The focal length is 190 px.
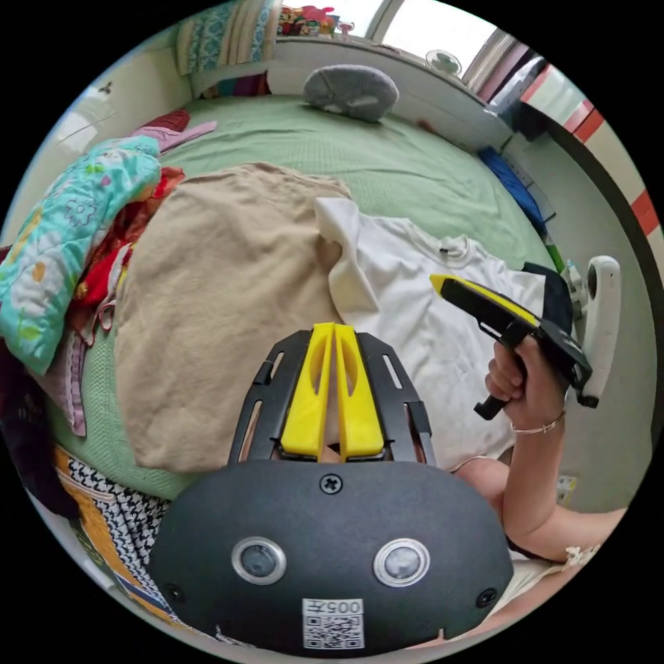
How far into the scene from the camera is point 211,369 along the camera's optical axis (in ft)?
0.569

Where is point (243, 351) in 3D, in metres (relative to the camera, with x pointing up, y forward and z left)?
(-0.016, 0.193, 0.096)

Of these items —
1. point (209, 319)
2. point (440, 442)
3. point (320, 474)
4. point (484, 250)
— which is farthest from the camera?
point (484, 250)

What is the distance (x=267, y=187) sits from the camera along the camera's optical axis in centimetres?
23.7

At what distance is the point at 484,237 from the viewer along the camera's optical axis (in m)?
0.512

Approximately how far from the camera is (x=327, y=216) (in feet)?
0.734

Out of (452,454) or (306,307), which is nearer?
(306,307)

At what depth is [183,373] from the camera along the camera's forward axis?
160 millimetres

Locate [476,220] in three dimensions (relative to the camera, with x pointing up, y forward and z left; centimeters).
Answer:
(43.2, 52.9, -53.0)

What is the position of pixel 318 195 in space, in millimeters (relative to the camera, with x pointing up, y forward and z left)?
(224, 261, 25)

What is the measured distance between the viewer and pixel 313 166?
0.423 m

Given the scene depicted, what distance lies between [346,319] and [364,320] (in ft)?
0.085

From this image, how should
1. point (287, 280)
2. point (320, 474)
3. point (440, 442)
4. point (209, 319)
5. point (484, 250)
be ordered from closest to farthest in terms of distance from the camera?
point (320, 474) → point (209, 319) → point (287, 280) → point (440, 442) → point (484, 250)

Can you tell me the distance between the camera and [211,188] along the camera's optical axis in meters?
0.191

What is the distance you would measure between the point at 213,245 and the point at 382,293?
291 mm

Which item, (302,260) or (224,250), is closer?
(224,250)

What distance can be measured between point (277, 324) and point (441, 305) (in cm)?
34.8

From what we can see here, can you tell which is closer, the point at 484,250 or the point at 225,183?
the point at 225,183

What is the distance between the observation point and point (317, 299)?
0.786 ft

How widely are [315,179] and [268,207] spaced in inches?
4.77

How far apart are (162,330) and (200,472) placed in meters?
0.157

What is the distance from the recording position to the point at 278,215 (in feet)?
0.785

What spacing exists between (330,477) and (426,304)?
392mm
